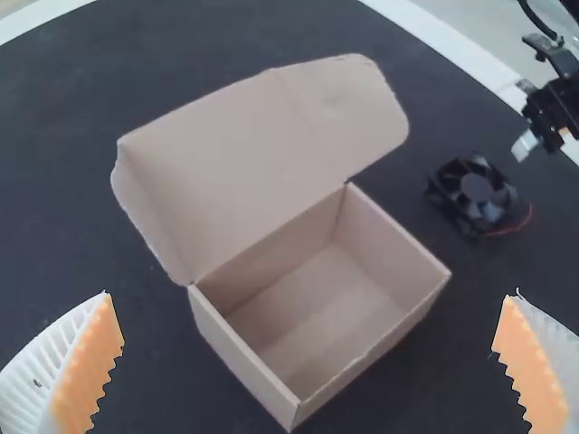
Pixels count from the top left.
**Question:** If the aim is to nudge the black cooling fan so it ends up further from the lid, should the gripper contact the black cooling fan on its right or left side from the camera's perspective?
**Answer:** Left

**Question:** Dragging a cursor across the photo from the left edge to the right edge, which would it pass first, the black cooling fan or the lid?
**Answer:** The lid

